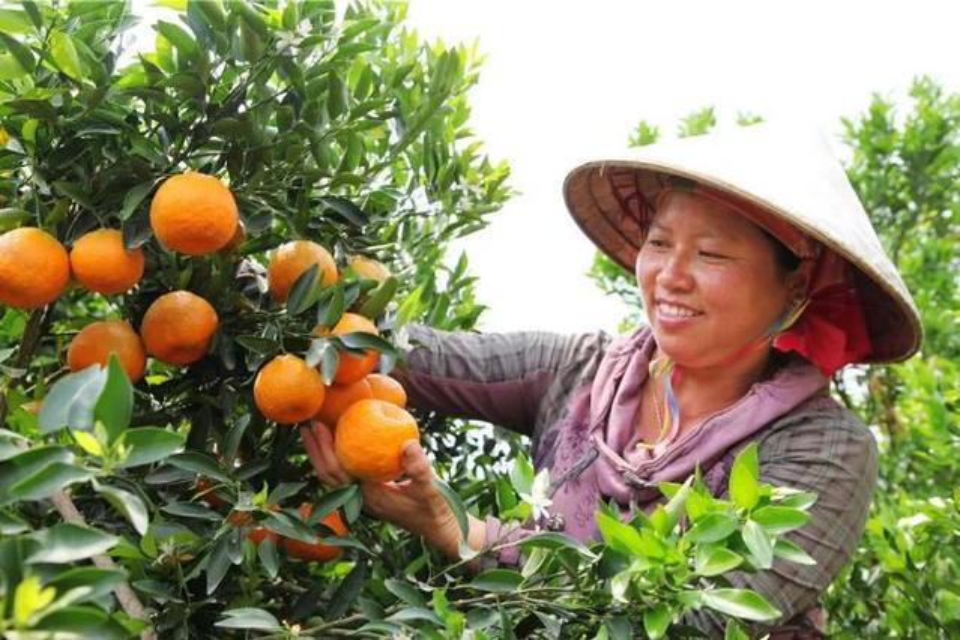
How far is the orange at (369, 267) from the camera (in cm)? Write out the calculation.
Edges: (348, 261), (390, 275)
Physical span ≈ 4.7 cm
Apparent span = √((390 - 348)² + (275 - 261)²) = 44 px
Focal length ≈ 1160 px
Distance from the camera = focal length · physical span / apparent span = 1160 · 4.7 / 44 = 123.9 cm
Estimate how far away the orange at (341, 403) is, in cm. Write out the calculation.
Edges: (314, 419), (366, 378)
Physical span ≈ 6.4 cm
Apparent span = √((366 - 314)² + (419 - 378)²) = 66 px
Distance from the camera = focal length · physical span / apparent span = 1160 · 6.4 / 66 = 112.5 cm
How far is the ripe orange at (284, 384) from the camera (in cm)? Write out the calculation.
Edges: (252, 390), (325, 390)
Physical span ≈ 6.6 cm
Apparent span = 325 - 252 = 73 px
Distance from the camera = focal length · physical span / apparent span = 1160 · 6.6 / 73 = 104.9 cm
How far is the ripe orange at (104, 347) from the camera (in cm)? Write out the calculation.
Edges: (67, 355), (146, 355)
Physical span ≈ 7.5 cm
Apparent span = 146 - 67 = 79 px
Distance from the camera = focal length · physical span / apparent span = 1160 · 7.5 / 79 = 110.1 cm
